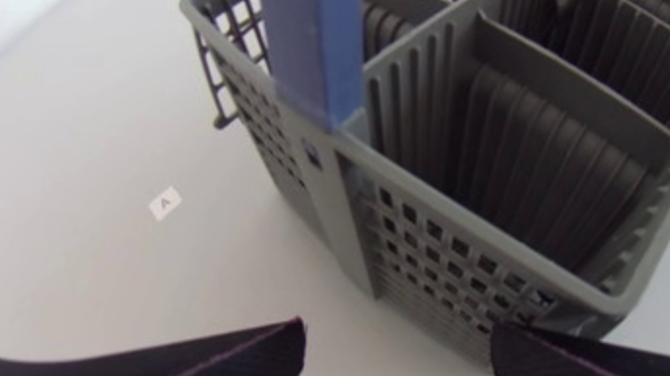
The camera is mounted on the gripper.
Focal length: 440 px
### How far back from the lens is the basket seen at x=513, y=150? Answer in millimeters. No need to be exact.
133

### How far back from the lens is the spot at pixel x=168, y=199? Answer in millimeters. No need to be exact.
237

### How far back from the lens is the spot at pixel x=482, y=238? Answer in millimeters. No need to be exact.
72

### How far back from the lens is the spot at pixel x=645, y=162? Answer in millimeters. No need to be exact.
101

